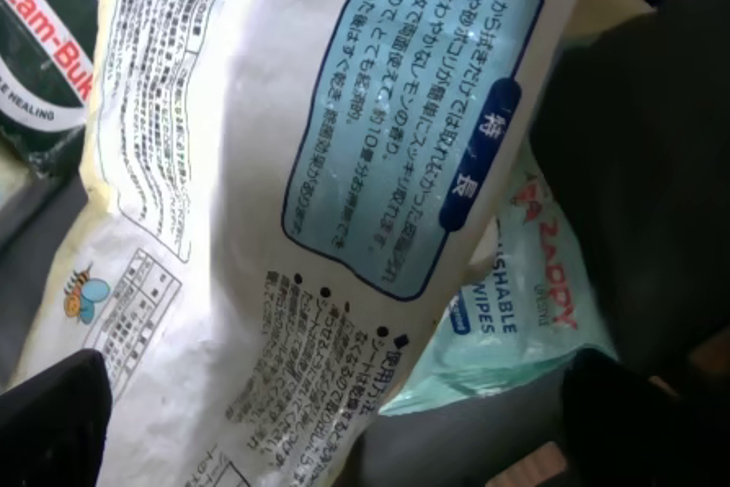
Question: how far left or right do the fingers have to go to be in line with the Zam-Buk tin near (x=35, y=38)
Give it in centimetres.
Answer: left: 9.0

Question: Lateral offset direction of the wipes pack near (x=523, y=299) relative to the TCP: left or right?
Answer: right

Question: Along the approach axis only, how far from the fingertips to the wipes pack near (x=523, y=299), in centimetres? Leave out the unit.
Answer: 4.4

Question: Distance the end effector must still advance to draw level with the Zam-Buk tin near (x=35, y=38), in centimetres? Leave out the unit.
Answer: 9.4

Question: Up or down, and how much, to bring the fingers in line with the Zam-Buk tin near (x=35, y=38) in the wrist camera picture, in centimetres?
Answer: up: 4.4

